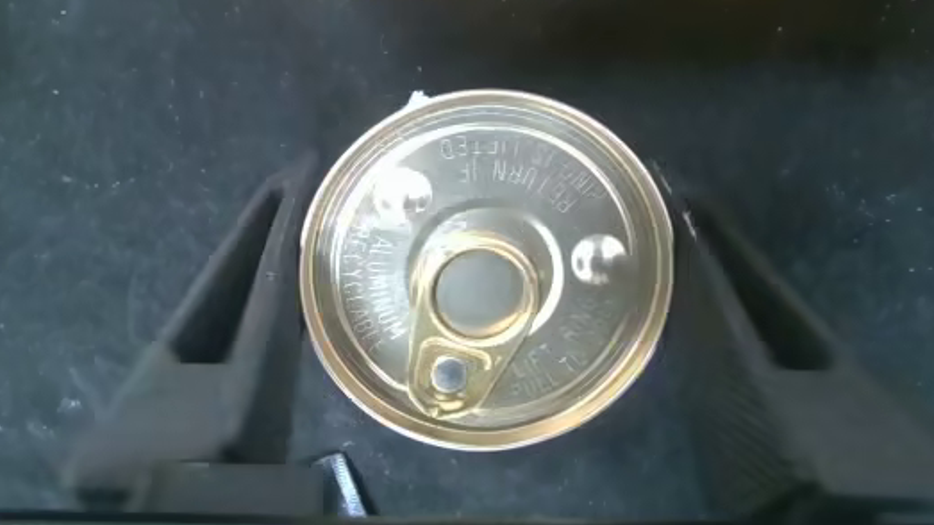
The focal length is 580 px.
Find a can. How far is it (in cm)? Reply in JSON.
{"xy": [488, 270], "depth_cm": 10.8}
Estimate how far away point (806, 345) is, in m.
0.088
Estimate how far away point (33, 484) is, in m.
0.150
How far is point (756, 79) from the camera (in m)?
0.126
